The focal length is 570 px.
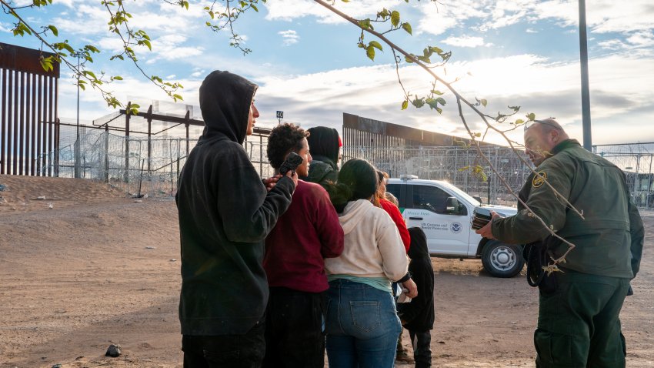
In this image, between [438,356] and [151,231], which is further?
[151,231]

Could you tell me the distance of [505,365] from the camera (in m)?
5.16

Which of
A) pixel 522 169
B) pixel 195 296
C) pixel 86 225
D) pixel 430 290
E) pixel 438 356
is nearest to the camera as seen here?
pixel 195 296

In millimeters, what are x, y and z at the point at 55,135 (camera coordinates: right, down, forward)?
(-10637, -1911, 22281)

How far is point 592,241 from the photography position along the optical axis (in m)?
3.28

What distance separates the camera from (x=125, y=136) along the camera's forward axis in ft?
65.7

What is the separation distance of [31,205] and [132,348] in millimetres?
13299

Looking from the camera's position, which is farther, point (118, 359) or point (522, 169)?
point (522, 169)

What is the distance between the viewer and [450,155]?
63.8 ft

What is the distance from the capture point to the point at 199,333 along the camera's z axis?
2434mm

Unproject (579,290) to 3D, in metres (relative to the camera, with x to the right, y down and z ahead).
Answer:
(1.43, 0.60, 3.21)

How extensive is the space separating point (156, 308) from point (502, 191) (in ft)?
44.4

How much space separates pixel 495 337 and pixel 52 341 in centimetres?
467

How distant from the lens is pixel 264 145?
2045cm

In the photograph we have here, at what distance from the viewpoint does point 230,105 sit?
264 centimetres

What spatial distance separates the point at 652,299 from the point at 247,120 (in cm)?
806

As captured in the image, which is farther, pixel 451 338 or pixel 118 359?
pixel 451 338

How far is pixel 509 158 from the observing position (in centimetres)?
1798

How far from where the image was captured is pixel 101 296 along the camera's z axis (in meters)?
7.94

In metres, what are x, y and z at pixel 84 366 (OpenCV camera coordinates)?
(-2.10, 1.57, 4.93)

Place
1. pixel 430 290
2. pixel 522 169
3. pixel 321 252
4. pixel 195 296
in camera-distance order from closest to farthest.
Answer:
1. pixel 195 296
2. pixel 321 252
3. pixel 430 290
4. pixel 522 169

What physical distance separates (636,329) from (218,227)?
6074 mm

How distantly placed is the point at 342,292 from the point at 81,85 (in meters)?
2.40
